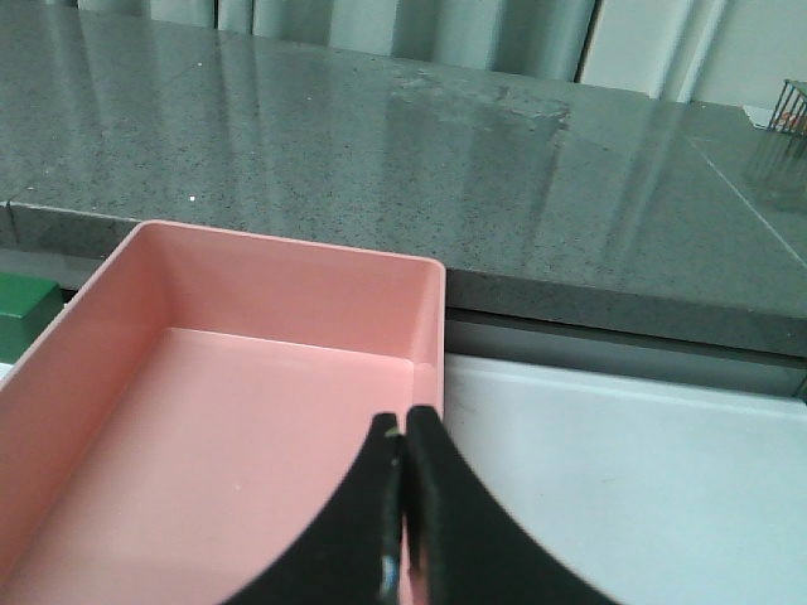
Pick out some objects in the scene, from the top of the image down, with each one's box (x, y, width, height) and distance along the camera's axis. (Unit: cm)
black wire rack: [768, 79, 39, 57], 93.4 cm
pink plastic bin: [0, 222, 445, 383], 46.5 cm

